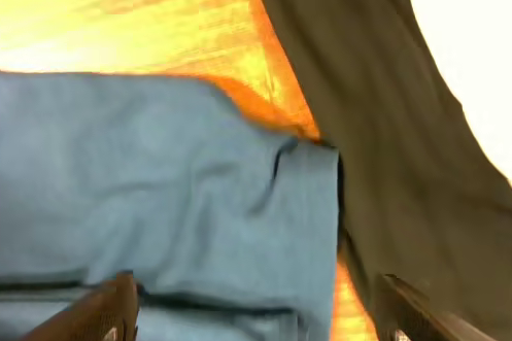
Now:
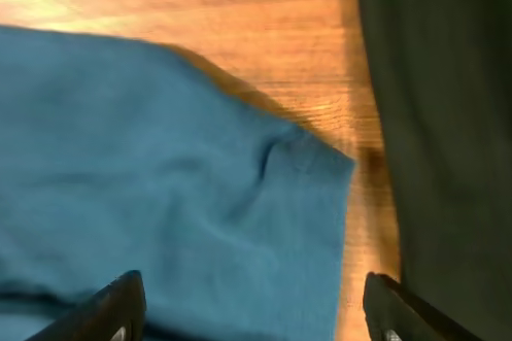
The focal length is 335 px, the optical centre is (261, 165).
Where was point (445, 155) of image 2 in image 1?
[336, 73]
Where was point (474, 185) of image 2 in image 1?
[362, 91]
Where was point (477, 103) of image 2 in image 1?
[347, 31]
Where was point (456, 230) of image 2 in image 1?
[359, 128]
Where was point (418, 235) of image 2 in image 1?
[334, 139]
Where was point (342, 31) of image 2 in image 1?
[249, 2]
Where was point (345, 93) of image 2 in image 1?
[261, 46]
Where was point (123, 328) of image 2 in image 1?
on the gripper
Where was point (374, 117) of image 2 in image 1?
[285, 60]
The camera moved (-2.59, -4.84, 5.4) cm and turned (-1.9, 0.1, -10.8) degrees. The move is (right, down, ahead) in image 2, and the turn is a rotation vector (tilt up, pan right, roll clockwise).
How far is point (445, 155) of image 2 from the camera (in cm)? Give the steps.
Same point in image 1: (336, 73)
Lens distortion: small
With the camera's turn undone = (336, 73) rotated by (1.9, -0.1, 10.8) degrees = (353, 77)
Disparity in x = 353 - 445 = -92 px
Pixels from centre = 353 - 261 = 92 px
Depth = (focal length * move right - pixels from centre * move ahead) / disparity = (335 * (-2.59) - 92 * 5.4) / (-92) = (-867.65 - 496.8) / (-92) = -1364.45 / (-92) = 14.8 cm
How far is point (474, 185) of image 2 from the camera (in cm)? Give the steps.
Same point in image 1: (362, 91)
Lens distortion: small
With the camera's turn undone = (362, 91) rotated by (1.9, -0.1, 10.8) degrees = (375, 100)
Disparity in x = 375 - 474 = -99 px
Pixels from centre = 375 - 261 = 114 px
Depth = (focal length * move right - pixels from centre * move ahead) / disparity = (335 * (-2.59) - 114 * 5.4) / (-99) = (-867.65 - 615.6) / (-99) = -1483.25 / (-99) = 15.0 cm
